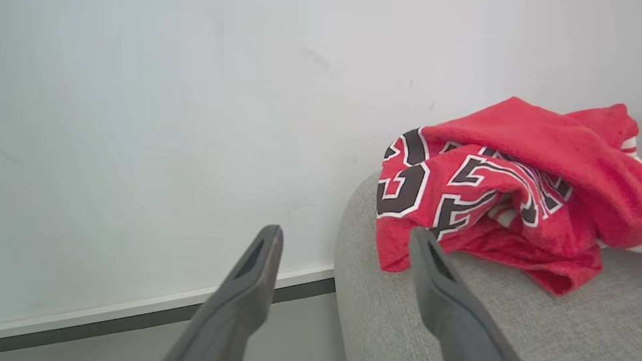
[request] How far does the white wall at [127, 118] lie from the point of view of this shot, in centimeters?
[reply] 43.6 centimeters.
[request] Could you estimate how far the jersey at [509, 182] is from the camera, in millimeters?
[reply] 149 millimeters.
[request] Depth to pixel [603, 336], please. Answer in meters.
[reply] 0.135 meters.
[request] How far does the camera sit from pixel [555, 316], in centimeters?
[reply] 15.2 centimeters.
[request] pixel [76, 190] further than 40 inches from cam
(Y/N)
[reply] N.
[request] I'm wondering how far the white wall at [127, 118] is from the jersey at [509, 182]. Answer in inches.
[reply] 17.8 inches.
